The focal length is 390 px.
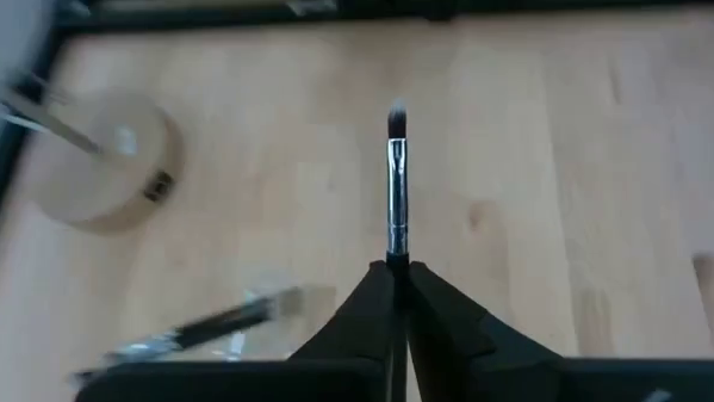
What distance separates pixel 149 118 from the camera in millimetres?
354

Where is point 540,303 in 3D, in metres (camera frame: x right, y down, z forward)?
(0.139, 0.078, 0.289)

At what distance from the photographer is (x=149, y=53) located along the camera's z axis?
424 mm

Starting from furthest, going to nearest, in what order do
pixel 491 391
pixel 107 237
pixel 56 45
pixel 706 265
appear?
pixel 56 45, pixel 107 237, pixel 706 265, pixel 491 391

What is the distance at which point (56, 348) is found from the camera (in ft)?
1.06

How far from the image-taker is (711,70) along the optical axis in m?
0.34

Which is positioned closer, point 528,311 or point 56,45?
point 528,311

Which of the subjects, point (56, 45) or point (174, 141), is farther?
point (56, 45)

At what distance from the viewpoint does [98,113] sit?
0.36 meters

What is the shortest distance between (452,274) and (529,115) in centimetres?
16.1

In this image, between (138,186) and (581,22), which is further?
(581,22)

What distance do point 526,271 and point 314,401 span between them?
0.30 m

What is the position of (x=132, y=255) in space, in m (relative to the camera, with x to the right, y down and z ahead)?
(-0.201, 0.049, 0.344)

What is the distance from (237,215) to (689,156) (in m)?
0.38

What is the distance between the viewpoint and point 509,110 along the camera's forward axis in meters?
0.35

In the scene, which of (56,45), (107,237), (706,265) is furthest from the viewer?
(56,45)

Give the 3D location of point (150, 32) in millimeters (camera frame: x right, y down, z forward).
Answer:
(-232, -189, 435)

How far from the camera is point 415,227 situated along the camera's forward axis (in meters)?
0.32

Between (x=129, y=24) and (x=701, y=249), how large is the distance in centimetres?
58.4

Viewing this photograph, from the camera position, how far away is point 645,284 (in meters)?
0.28

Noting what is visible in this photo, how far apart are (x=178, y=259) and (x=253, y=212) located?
77 millimetres

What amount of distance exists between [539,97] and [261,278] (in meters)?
0.29

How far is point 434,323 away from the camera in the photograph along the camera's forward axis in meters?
0.07
